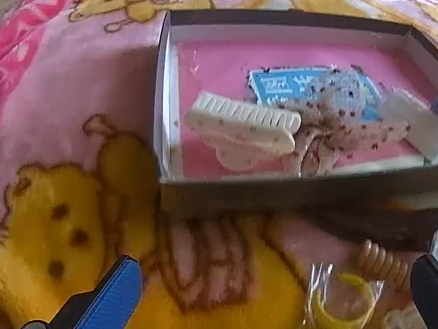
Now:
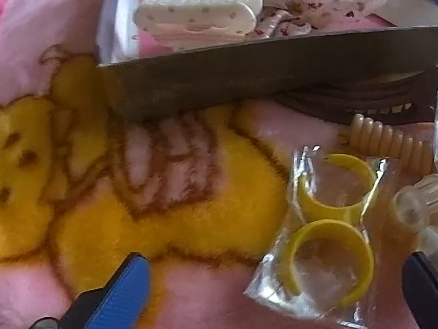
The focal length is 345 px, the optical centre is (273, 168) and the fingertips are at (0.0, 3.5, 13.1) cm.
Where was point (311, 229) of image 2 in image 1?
out of view
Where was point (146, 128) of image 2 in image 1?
[189, 228]
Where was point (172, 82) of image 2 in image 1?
[219, 199]
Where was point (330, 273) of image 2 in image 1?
out of view
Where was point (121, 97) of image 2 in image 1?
[173, 206]
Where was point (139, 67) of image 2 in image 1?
[194, 187]
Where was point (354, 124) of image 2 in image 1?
[363, 249]
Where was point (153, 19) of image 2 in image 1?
[202, 124]
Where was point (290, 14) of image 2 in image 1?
[321, 131]
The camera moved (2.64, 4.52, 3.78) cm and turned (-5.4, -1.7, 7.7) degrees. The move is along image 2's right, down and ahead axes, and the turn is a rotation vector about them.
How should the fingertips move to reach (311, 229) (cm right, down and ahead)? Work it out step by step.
Same point in image 1: out of view, so can't triangulate
Depth ≈ 13.6 cm
Right of the camera = (x - centre x) · depth / focal length = (311 - 273) · 13.6 / 345 = 1.5 cm
Down from the camera = (y - centre y) · depth / focal length = (229 - 168) · 13.6 / 345 = 2.4 cm
From the fingertips = (right, down, depth) - fingertips = (1.5, 2.4, 13.6) - (0.0, 3.5, 13.1) = (1.5, -1.1, 0.5) cm
Would closing now pinch that exact spot? maybe
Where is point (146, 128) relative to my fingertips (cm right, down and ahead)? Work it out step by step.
Same point in image 1: (189, 228)
Lens distortion: small
Without the rotation = (189, 228) rotated by (5.4, 1.7, -7.7) degrees = (207, 205)
Shift in y = 205 - 128 = 77 px
Pixels from centre = 205 - 168 = 37 px
Depth = (focal length · move down - pixels from centre · move ahead) / shift = (345 · 4.52 - 37 · 3.78) / 77 = (1559.4 - 139.86) / 77 = 1419.54 / 77 = 18.4 cm
Right of the camera ≈ -7.2 cm
Down from the camera ≈ -2.2 cm
From the fingertips = (right, down, depth) - fingertips = (-7.2, -2.2, 18.4) - (0.0, 3.5, 13.1) = (-7.2, -5.7, 5.3) cm
Would closing now pinch that exact spot? no
